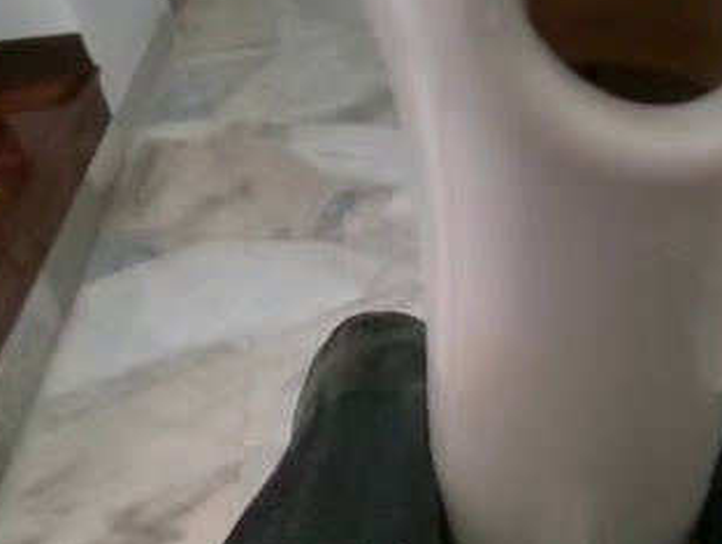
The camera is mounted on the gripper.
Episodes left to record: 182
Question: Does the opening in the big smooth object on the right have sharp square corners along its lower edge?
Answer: No, the lower edge of the opening is rounded.

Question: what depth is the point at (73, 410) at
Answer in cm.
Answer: 123 centimeters

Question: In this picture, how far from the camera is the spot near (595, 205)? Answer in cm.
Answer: 6 centimeters

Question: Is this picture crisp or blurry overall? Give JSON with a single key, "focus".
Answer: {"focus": "blurry"}

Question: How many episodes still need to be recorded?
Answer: 182 episodes

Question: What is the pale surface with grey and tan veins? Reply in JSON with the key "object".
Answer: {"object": "floor"}

